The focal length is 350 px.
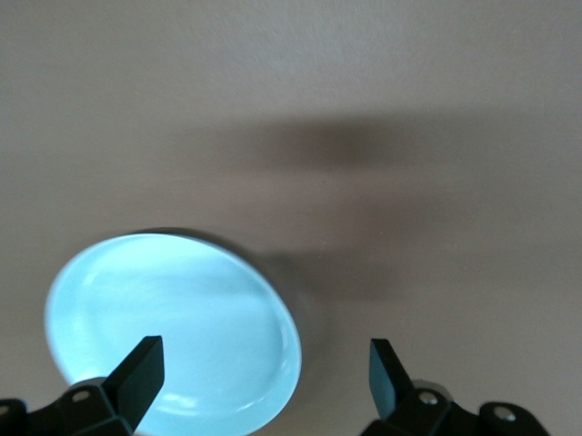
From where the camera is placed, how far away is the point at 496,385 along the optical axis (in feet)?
0.876

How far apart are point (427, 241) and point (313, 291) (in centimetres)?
8.6

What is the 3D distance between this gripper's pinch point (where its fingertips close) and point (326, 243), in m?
0.093

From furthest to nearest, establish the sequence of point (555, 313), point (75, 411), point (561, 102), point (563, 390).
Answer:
point (563, 390), point (555, 313), point (561, 102), point (75, 411)

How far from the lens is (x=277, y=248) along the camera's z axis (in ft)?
0.798

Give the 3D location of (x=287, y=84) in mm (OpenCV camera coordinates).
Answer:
(-3, -79, 206)

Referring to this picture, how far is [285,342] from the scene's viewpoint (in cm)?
26.3

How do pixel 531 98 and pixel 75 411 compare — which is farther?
pixel 531 98

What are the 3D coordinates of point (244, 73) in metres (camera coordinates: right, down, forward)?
(-0.029, -0.086, 0.206)

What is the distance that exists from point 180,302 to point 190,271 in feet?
0.094

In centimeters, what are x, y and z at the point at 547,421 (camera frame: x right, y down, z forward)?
(19.9, 15.8, 27.4)

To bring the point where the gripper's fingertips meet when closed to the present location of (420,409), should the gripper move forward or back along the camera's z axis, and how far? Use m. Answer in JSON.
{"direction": "back", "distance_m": 0.064}

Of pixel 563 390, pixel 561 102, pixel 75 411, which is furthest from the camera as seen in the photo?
pixel 563 390

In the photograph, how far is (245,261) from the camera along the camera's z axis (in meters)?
0.247

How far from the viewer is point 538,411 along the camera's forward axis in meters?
0.272

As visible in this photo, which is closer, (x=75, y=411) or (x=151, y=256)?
(x=75, y=411)

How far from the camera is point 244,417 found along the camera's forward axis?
0.932ft

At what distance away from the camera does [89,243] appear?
25.5 centimetres

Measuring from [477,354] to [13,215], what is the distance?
35.5 cm

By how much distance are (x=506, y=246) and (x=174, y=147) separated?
0.740 feet

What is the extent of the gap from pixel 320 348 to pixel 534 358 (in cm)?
15.7

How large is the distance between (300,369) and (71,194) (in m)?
0.205

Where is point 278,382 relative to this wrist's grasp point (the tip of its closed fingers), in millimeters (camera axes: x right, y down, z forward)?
(-1, 67, 108)

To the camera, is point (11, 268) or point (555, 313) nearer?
point (555, 313)

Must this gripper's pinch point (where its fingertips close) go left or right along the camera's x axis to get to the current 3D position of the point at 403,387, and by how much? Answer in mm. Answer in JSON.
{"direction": "right", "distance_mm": 47}

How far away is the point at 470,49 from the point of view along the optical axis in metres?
0.192

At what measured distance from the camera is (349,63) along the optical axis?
7.85 inches
